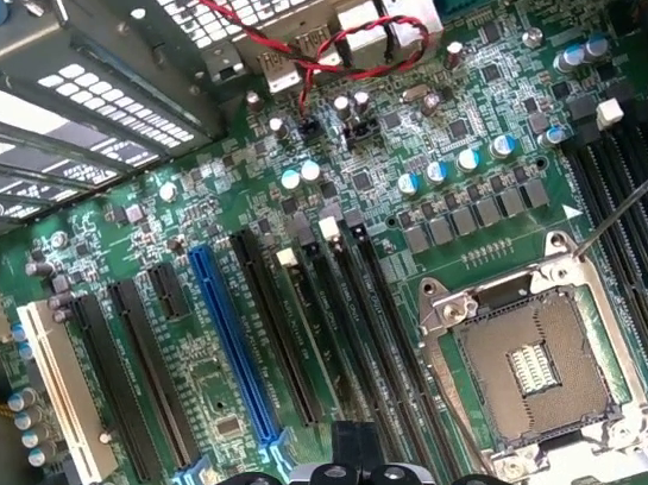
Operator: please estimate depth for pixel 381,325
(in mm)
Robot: Pixel 381,325 sits about 201 mm away.
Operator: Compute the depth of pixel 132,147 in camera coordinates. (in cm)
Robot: 19 cm from the camera.
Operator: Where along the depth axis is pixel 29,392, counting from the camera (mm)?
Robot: 219 mm.
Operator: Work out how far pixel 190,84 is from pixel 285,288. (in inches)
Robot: About 4 in, straight-line.
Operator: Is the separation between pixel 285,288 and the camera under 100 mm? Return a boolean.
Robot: false
